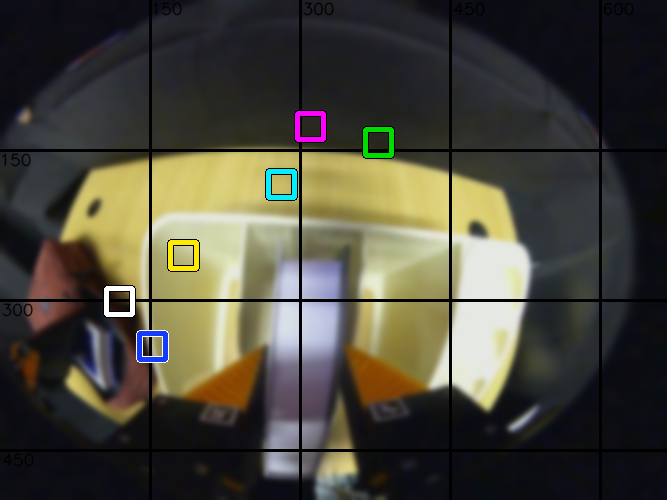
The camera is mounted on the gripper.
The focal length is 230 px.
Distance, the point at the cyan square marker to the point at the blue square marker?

12.3 inches

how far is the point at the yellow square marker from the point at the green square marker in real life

12.3 inches

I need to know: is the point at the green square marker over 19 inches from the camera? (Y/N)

N

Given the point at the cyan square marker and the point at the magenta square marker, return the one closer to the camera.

the point at the magenta square marker

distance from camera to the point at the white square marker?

10.0 inches

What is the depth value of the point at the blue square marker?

4.9 inches

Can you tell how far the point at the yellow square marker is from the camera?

6.9 inches

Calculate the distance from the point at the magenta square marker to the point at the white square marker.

18.2 inches

